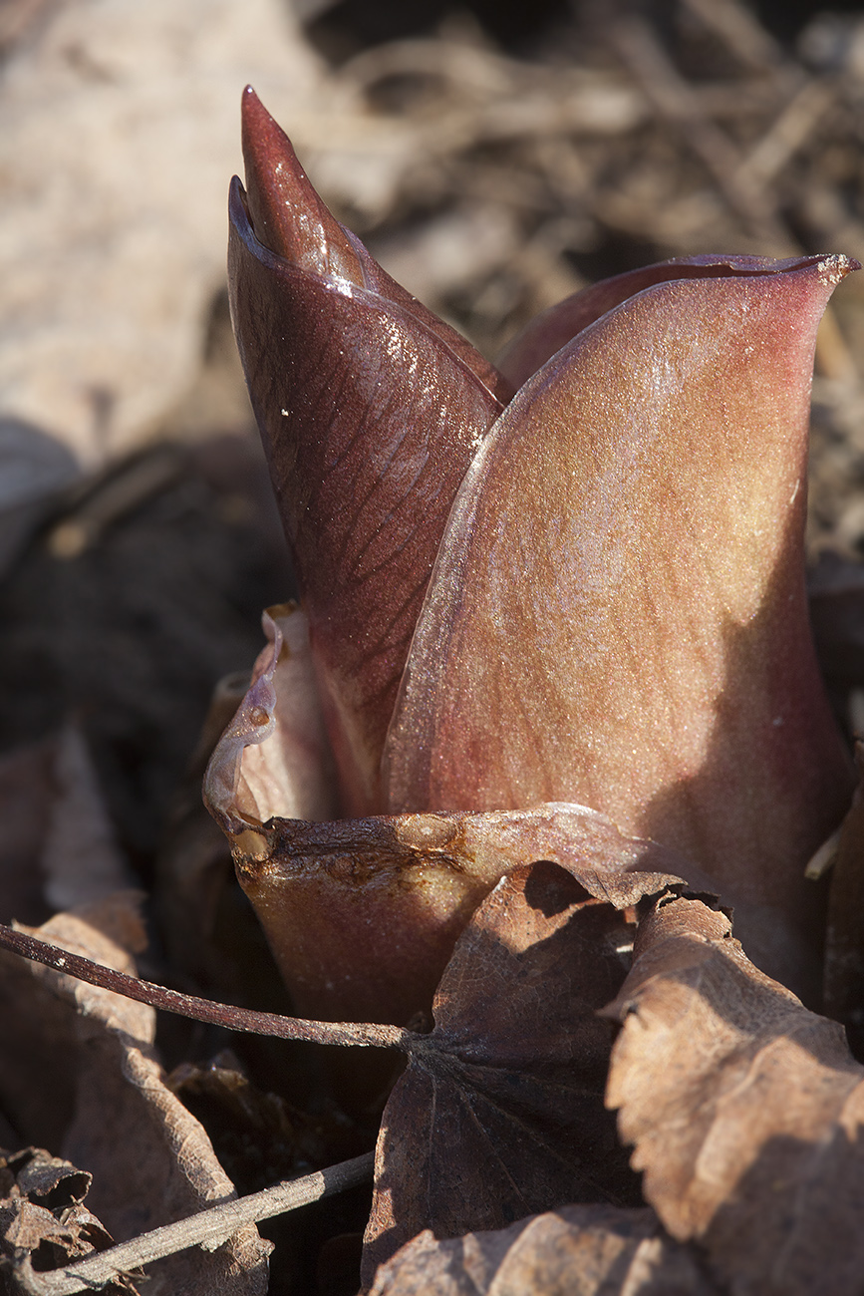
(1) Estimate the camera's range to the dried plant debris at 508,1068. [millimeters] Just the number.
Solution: 136
